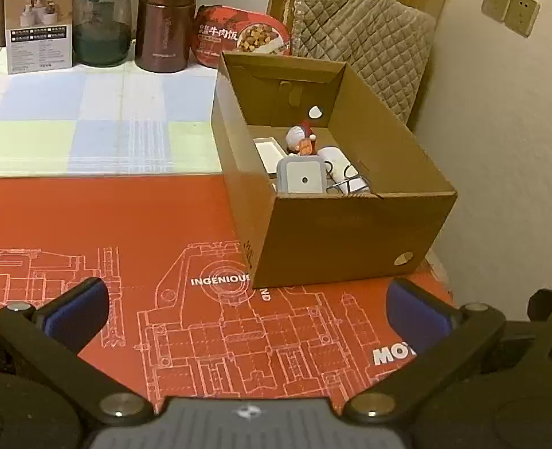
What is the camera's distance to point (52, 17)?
0.631 metres

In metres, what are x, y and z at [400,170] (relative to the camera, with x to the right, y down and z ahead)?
(0.163, -0.068, 0.539)

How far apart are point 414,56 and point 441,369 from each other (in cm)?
109.1

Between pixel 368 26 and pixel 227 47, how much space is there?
35.9 cm

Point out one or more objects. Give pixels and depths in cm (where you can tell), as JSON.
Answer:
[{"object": "red printed sheet", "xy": [30, 238], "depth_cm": 42.9}, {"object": "brown flask", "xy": [167, 20], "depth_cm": 71.2}, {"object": "brown cardboard box", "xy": [351, 235], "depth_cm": 42.9}, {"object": "green glass jar", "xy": [102, 23]}, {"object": "white carton", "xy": [39, 20], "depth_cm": 62.2}, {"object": "red food bowl", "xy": [242, 36], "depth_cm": 79.5}]

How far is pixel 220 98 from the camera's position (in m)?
0.587

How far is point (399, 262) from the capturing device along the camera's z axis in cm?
49.5

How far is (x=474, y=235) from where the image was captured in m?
1.046

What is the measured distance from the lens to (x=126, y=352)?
367mm

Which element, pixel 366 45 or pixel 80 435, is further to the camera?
pixel 366 45

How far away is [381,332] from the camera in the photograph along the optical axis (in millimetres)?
446

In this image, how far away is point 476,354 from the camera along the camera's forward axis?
0.261 feet

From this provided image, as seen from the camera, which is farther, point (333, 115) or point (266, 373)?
point (333, 115)

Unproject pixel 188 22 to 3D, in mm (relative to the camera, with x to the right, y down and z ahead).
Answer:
(-166, -384, 743)

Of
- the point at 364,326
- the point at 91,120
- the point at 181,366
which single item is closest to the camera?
the point at 181,366

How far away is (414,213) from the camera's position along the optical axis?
432 mm

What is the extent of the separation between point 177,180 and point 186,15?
37.4cm

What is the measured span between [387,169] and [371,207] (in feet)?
0.611
